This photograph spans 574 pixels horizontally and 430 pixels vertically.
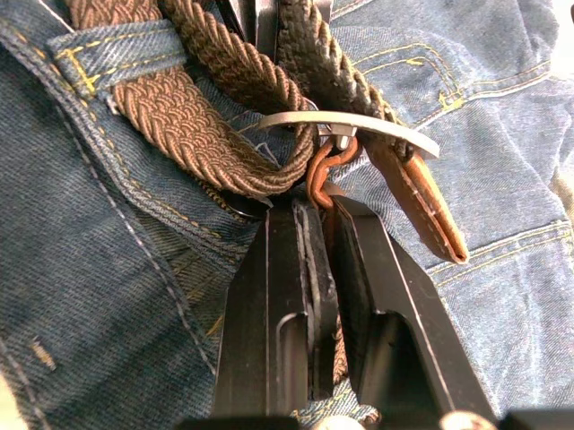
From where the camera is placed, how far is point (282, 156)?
107 mm

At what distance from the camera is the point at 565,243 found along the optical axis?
0.160 meters

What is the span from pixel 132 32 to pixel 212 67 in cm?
2.2

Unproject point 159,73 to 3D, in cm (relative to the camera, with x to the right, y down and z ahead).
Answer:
(-3.3, -3.6, 9.2)

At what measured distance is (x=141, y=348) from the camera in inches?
3.21

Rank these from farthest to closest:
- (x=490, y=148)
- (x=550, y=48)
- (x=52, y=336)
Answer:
(x=550, y=48)
(x=490, y=148)
(x=52, y=336)

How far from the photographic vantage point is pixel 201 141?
9.0cm

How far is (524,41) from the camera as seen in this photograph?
0.692ft

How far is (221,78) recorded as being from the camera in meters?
0.099

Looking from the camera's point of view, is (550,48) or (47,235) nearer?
(47,235)

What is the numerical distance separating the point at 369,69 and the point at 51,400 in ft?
0.469

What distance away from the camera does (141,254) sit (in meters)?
0.086

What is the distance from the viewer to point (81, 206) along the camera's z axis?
82 mm

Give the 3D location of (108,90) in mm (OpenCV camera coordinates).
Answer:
(-41, -28, 82)

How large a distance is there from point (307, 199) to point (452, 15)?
16.9cm

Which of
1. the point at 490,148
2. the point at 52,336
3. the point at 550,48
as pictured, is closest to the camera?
the point at 52,336

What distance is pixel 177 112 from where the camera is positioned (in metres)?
0.090

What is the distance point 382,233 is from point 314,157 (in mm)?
27

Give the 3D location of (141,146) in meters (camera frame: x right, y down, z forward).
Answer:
(-0.035, -0.016, 0.088)

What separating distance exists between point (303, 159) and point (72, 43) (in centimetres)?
5.7

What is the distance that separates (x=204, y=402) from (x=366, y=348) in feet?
0.144

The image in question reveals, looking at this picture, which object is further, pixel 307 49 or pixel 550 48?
pixel 550 48

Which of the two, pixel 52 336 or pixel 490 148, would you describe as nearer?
pixel 52 336
